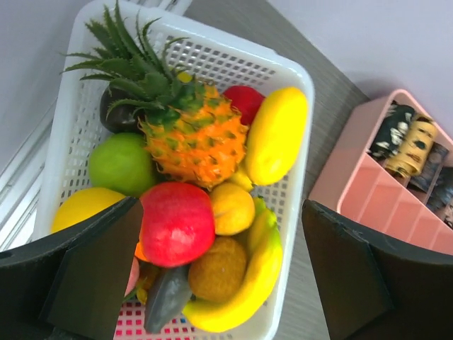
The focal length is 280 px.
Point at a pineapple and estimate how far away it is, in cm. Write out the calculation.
Pixel: (187, 134)
Opposite edges: (92, 20), (234, 171)
Size in the image = sqrt((234 - 92)^2 + (171 - 20)^2) = 207 px
Actual size ≈ 18.6 cm
Depth = focal length * actual size / size in the image = 280 * 18.6 / 207 = 25.2 cm
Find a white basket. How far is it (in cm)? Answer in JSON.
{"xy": [212, 46], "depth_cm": 30.1}
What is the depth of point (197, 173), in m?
0.269
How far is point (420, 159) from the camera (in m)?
0.428
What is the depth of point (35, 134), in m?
0.343
